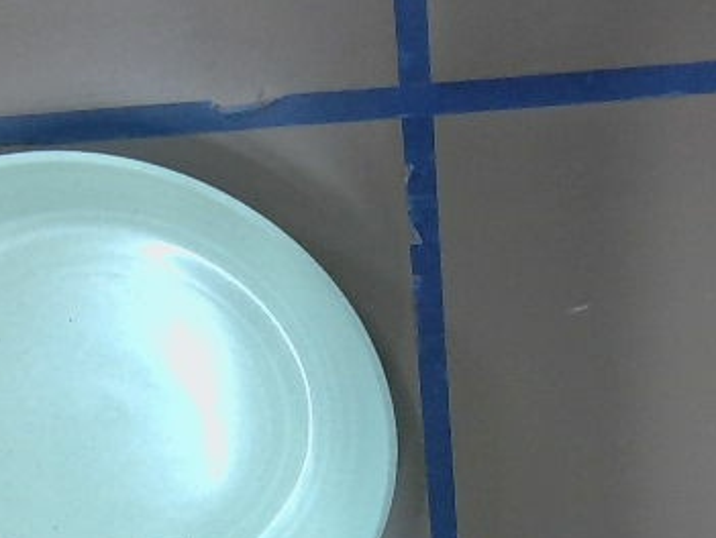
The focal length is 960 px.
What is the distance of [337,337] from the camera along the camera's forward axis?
12.02 inches

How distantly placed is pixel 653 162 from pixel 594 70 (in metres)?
0.035

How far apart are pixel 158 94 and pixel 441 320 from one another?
115 millimetres

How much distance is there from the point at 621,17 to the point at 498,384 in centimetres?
12.5

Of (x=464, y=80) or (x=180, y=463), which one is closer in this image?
(x=464, y=80)

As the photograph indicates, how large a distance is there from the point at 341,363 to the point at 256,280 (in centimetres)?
3.9

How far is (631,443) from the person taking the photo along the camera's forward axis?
331 mm

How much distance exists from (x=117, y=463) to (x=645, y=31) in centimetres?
22.6

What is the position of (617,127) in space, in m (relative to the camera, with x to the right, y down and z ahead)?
(0.081, -0.044, 0.297)

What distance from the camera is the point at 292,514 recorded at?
33.5 cm

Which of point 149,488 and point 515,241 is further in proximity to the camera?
point 149,488

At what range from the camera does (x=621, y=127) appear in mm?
297

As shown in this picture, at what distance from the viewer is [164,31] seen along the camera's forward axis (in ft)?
0.966

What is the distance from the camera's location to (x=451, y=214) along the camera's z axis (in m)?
0.308

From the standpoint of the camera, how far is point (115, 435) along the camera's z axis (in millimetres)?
332

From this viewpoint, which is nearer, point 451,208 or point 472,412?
point 451,208

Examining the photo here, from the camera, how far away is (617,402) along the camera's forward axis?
1.071 ft

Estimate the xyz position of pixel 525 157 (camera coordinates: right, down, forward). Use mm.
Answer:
(53, -35, 301)

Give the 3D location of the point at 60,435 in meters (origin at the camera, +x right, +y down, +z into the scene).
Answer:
(-0.103, 0.058, 0.333)

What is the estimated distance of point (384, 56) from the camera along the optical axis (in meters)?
0.294

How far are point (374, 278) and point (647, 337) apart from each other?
9.5 centimetres
